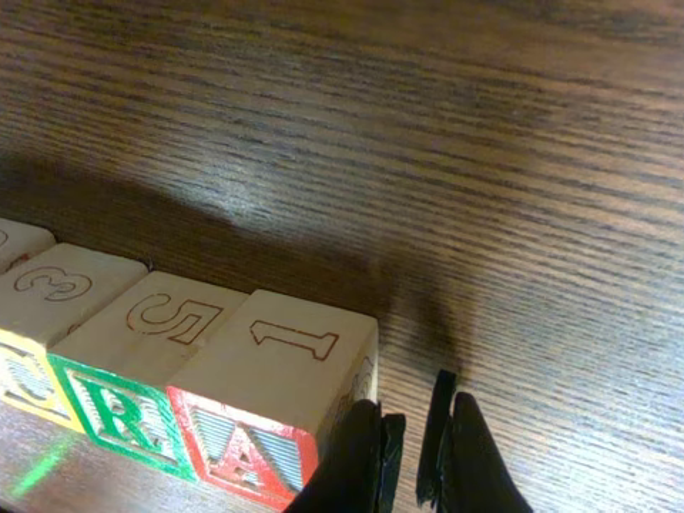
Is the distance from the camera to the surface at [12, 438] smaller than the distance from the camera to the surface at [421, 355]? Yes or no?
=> No.
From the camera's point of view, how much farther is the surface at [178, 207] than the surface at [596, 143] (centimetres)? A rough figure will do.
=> Estimated 4 cm.
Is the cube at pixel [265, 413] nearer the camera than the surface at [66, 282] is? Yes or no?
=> Yes.
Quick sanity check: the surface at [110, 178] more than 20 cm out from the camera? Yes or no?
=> No.
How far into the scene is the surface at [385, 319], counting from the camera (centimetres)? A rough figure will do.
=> 10 cm, roughly.
